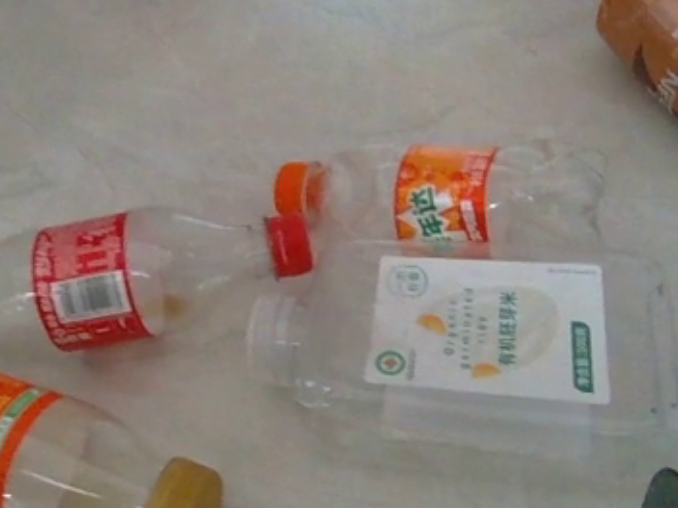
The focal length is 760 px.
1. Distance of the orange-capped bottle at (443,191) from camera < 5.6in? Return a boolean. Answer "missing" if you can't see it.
False
